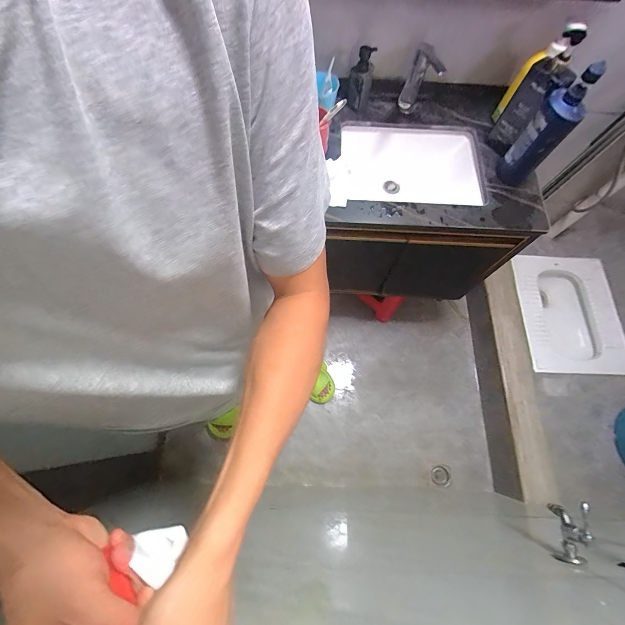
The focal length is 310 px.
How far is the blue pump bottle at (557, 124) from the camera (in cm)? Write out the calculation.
Edge pixels: (596, 61), (509, 186)
True span ≈ 37.5 cm
Span in the image = √((596 - 509)² + (186 - 61)²) = 152 px
Distance from the camera = focal length × true span / span in the image = 310 × 37.5 / 152 = 76.5 cm
